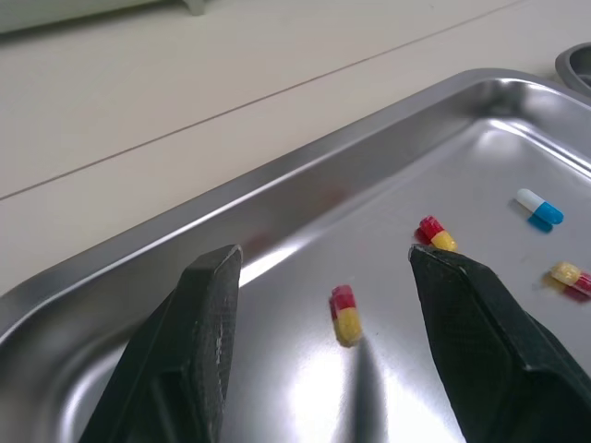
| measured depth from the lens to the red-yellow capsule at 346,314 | 12.8 cm |
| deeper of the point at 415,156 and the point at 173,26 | the point at 173,26 |
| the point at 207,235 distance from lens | 12.2 cm |
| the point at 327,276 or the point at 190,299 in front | the point at 190,299 |
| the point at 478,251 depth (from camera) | 15.5 cm |
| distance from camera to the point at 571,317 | 14.0 cm |
